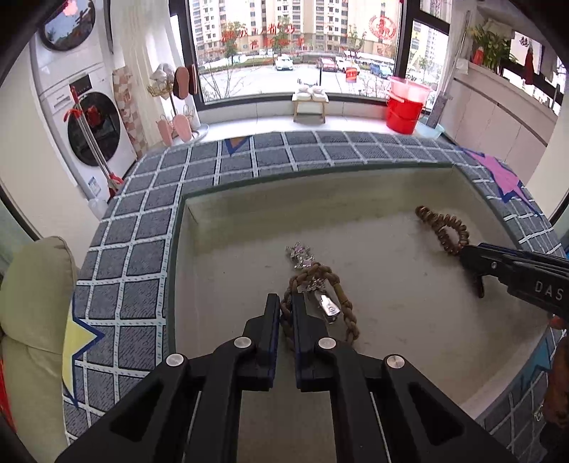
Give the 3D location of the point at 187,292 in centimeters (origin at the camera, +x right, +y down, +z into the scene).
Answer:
(-6.5, 3.2, 13.0)

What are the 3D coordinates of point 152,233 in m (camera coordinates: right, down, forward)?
(-0.126, -0.010, 0.178)

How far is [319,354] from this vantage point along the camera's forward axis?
0.070 m

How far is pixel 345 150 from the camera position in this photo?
0.821 ft

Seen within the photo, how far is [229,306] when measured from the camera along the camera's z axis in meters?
0.136

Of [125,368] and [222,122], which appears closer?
[125,368]

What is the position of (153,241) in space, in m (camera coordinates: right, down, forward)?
(-0.120, -0.002, 0.172)

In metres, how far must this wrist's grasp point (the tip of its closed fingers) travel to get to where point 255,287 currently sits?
0.025

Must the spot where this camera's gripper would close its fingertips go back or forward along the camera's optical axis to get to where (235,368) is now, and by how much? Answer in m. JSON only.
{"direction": "back", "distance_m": 0.068}

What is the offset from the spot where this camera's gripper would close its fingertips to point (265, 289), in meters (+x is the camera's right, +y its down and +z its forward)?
(-0.014, -0.004, 0.013)

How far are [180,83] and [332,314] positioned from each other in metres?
1.562

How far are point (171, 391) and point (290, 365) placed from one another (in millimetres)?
80

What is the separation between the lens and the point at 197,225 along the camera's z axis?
0.557 feet

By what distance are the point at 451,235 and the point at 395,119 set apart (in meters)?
1.749

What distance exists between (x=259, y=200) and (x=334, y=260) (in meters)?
0.074

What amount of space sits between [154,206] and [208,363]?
0.628ft

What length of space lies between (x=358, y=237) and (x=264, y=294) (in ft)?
0.275

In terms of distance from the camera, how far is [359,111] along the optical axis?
1.588 meters

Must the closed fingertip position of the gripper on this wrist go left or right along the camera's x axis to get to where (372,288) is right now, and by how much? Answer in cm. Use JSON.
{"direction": "right", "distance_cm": 5.9}

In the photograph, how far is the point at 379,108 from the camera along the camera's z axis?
1.543 meters

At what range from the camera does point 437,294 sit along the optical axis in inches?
5.27

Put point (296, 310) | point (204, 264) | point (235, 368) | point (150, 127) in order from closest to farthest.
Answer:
point (235, 368)
point (296, 310)
point (204, 264)
point (150, 127)

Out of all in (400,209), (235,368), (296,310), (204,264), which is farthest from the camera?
(400,209)

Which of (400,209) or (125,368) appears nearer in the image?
(125,368)

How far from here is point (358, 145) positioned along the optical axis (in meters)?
0.258

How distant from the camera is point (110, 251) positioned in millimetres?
165

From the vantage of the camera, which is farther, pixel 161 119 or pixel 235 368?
pixel 161 119
